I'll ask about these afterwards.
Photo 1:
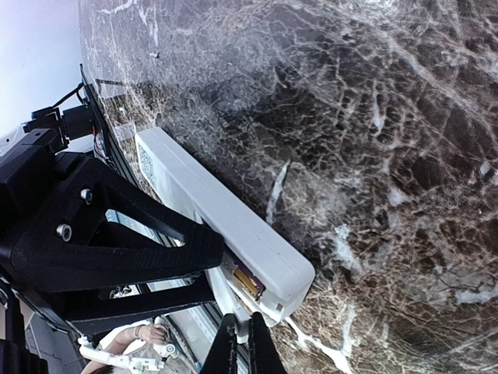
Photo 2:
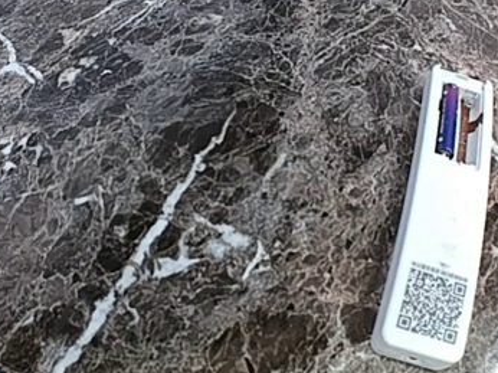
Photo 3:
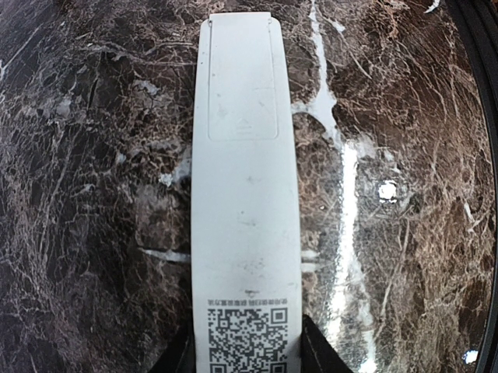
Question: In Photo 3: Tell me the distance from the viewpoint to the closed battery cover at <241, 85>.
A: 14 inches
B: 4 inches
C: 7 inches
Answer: B

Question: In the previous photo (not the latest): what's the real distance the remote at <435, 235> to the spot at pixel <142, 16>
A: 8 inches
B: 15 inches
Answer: A

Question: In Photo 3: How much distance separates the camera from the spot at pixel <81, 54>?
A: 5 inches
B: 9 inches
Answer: A

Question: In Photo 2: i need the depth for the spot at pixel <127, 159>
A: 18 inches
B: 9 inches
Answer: B

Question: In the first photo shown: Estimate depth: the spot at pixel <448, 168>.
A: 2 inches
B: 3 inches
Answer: A

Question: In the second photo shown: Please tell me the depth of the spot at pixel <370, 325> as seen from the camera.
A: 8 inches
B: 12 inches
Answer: A

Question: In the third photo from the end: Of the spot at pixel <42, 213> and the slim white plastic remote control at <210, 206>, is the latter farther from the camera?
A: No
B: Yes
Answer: B

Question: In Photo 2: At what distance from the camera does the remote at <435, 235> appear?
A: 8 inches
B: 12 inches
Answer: A

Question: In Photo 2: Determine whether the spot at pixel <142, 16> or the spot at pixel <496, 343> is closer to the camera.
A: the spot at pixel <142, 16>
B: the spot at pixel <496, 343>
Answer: B

